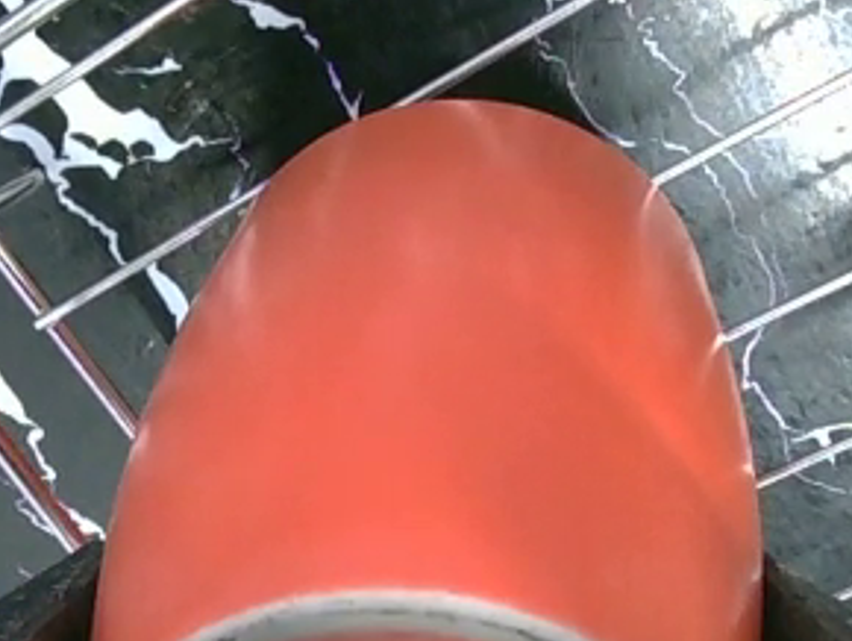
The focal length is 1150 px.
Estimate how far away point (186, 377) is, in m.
0.12
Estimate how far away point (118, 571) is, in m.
0.11
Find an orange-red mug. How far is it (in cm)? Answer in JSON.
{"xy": [430, 613], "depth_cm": 9.2}
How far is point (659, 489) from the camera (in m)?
0.11
